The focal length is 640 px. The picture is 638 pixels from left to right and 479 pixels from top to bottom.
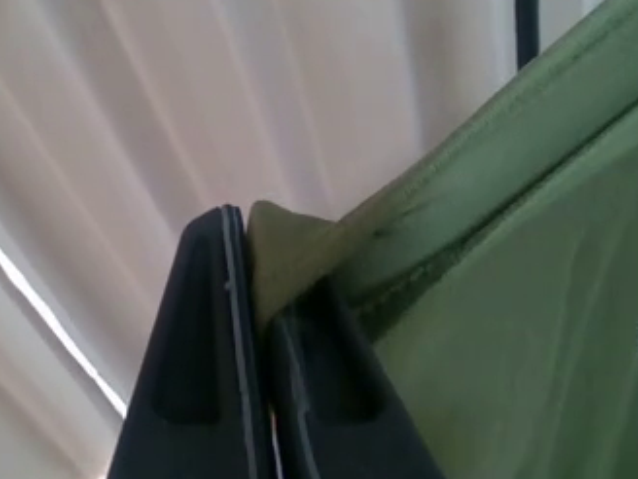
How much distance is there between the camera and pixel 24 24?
612 mm

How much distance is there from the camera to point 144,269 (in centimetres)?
87.2

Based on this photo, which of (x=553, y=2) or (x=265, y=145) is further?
(x=553, y=2)

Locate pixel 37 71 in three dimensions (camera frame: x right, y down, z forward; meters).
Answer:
(-0.299, -0.181, 0.648)

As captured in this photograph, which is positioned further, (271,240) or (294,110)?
(294,110)

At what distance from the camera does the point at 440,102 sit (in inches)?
39.73

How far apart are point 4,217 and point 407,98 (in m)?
0.584

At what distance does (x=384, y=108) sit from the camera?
96.1cm

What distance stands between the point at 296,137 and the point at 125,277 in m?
0.310

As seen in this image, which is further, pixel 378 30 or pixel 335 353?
pixel 378 30

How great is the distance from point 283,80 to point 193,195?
0.632ft

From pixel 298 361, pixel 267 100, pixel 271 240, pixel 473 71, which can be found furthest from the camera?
pixel 473 71

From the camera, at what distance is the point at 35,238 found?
0.746 metres

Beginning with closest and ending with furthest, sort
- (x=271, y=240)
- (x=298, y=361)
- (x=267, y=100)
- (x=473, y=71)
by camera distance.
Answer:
(x=298, y=361) → (x=271, y=240) → (x=267, y=100) → (x=473, y=71)

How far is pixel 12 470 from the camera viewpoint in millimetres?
931

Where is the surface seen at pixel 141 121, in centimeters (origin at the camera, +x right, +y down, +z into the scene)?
(-21.5, -14.3, 75.6)

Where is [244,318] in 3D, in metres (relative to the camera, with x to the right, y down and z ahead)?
(-0.012, 0.012, 0.097)

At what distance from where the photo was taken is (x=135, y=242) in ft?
2.739

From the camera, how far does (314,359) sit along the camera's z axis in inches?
3.70

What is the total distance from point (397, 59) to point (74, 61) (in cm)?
45.5

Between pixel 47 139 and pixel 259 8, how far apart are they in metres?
0.294

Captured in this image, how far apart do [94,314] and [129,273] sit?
76mm

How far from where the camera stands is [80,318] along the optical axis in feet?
2.770
